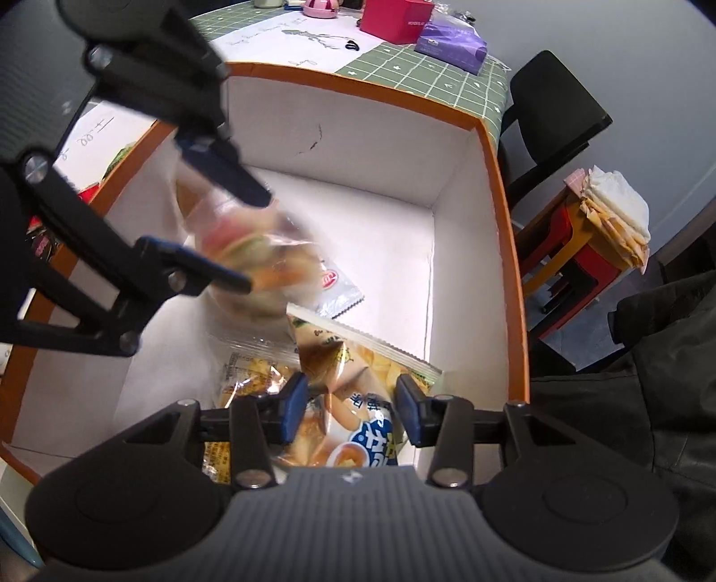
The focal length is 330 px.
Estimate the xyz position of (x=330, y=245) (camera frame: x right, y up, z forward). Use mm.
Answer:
(-18, 46, 272)

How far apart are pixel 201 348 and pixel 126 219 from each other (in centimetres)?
9.9

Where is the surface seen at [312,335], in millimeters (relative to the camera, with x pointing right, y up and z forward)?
(-17, -14, 145)

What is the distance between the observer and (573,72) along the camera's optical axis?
64.1 cm

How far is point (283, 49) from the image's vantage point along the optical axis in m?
0.47

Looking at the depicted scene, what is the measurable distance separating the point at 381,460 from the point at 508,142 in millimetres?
847

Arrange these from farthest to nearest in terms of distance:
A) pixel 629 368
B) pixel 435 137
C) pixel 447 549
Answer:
1. pixel 629 368
2. pixel 435 137
3. pixel 447 549

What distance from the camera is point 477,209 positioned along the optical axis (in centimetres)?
20.4

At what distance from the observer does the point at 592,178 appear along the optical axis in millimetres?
668

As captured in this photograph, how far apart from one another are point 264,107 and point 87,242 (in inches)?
8.73

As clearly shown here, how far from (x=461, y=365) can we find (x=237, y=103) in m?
0.26

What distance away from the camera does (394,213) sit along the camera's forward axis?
302mm

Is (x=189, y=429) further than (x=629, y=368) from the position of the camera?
No

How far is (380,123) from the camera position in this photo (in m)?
0.24

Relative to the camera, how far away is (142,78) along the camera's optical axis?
0.07 metres

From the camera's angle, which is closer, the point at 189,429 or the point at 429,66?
the point at 189,429

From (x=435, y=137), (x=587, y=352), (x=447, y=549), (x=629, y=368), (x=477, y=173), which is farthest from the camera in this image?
(x=587, y=352)

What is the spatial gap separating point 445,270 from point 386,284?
48mm

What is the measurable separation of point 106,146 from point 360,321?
1.196ft

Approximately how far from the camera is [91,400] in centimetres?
14.5

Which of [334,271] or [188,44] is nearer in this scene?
[188,44]

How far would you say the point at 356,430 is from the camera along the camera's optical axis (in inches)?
5.04

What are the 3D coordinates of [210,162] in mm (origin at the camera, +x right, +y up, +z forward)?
(-58, 56, 120)
